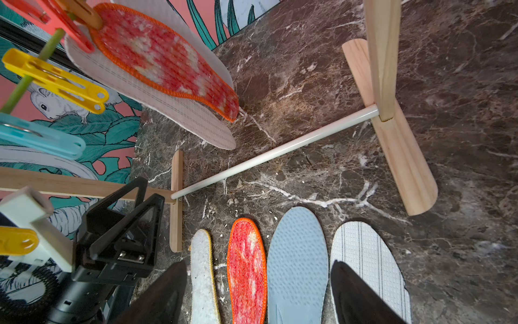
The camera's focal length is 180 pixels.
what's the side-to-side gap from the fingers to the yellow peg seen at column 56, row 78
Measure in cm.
Left 15.2 cm.
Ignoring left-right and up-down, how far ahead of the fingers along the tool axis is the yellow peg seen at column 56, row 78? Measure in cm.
8.6 cm.
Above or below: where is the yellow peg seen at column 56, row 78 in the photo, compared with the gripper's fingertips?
Above.
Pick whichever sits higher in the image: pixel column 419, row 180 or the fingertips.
Pixel column 419, row 180.
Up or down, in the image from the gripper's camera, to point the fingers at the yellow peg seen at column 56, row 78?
Up.
